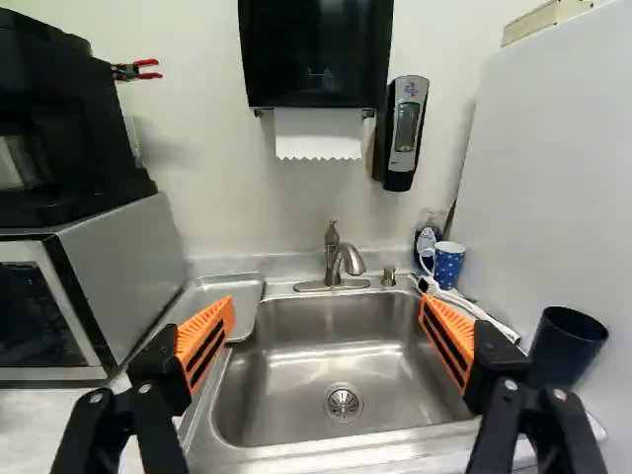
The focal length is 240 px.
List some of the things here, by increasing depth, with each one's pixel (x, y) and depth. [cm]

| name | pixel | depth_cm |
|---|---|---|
| dark blue cup | [567, 341] | 36.1 |
| black paper towel dispenser | [319, 53] | 44.9 |
| red handled clamp | [124, 72] | 51.6 |
| stainless steel sink | [325, 380] | 71.1 |
| blue polka dot cup | [447, 257] | 71.5 |
| metal faucet | [337, 252] | 73.8 |
| metal tray | [246, 290] | 77.3 |
| dish soap bottle | [428, 233] | 79.0 |

